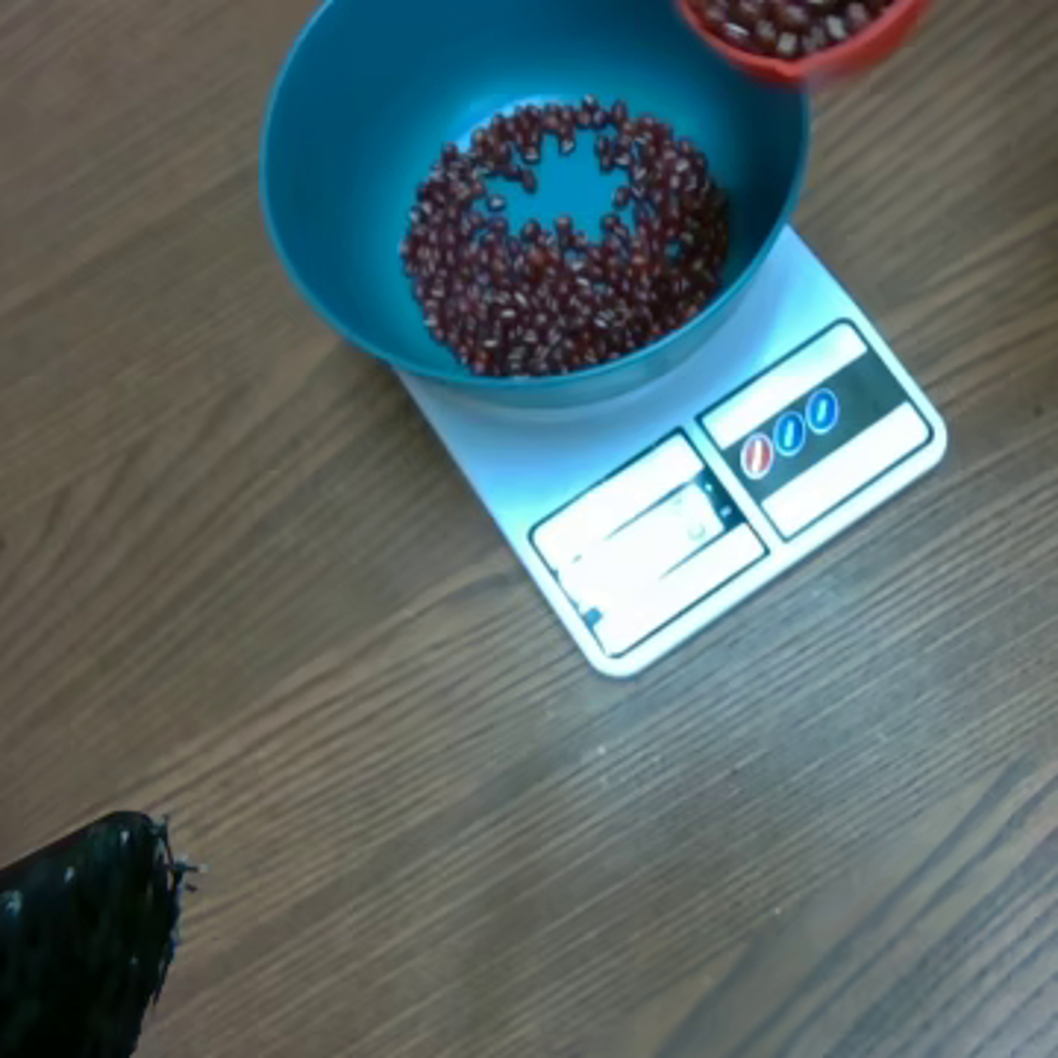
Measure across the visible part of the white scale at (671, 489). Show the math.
Actual span: about 15.3 cm
Edge pixels: (506, 534), (853, 303)
Span in the image = sqrt((853 - 506)^2 + (534 - 303)^2) = 417 px
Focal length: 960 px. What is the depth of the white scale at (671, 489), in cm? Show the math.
Distance = focal length * actual span / span in the image = 960 * 15.3 / 417 = 35.2 cm
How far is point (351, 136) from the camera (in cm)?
32.7
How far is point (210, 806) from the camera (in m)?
0.352
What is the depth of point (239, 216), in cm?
41.3
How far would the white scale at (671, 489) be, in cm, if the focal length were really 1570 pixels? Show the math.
Distance = focal length * actual span / span in the image = 1570 * 15.3 / 417 = 57.6 cm
